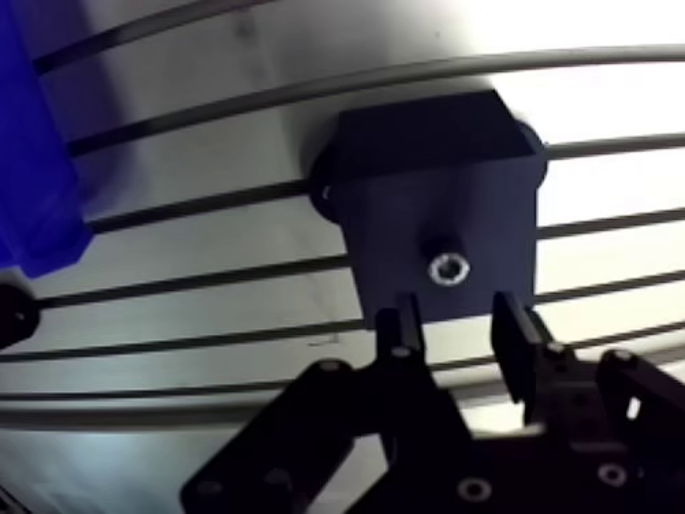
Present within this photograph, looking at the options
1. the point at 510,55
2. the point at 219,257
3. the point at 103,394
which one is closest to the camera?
the point at 510,55

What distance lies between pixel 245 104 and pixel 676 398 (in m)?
0.219

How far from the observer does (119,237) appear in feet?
0.944

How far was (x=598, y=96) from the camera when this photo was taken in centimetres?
22.6

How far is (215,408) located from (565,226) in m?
0.281

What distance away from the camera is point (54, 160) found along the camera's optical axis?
23.7 cm

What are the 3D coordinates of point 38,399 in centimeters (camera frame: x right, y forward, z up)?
(-27.2, 39.9, -12.6)

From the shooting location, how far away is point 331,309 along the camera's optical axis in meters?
0.316

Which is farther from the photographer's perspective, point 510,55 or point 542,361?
point 510,55

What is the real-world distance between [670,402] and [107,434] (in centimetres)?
41.8

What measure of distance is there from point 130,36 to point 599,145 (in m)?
0.244

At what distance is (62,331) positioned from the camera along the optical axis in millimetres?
340

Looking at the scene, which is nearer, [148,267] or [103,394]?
[148,267]

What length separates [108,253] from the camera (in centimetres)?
29.5

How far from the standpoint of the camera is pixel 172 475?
433 millimetres

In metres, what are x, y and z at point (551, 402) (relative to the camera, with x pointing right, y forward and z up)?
(0.047, 0.108, -0.033)

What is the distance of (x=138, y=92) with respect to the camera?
0.234 meters

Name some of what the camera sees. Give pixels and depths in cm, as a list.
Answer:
- bolt (447,269): 19.8 cm
